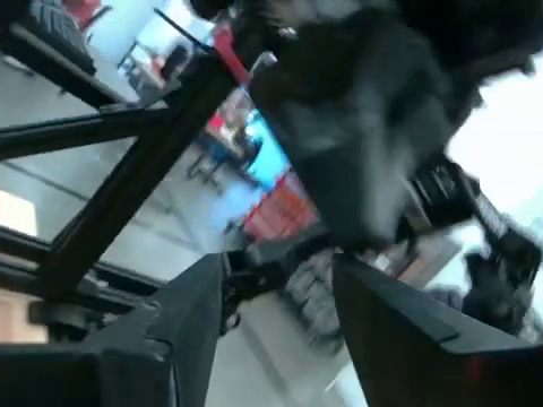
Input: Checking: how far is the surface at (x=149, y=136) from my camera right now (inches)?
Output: around 13.2 inches
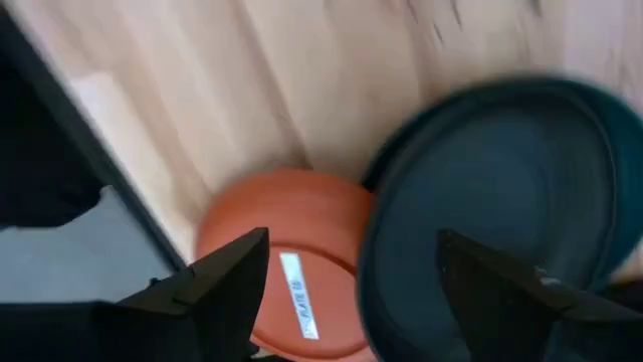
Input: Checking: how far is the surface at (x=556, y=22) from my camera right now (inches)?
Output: around 7.5 inches
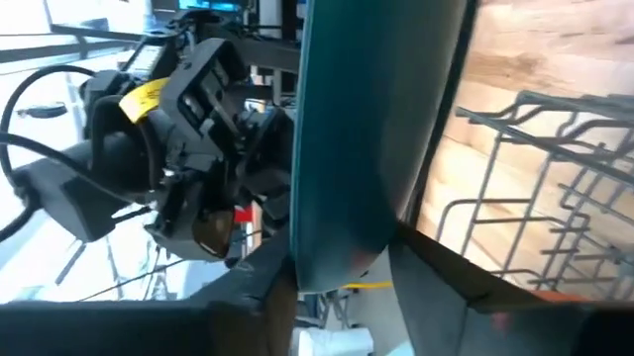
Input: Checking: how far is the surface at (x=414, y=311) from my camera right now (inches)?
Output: around 3.5 inches
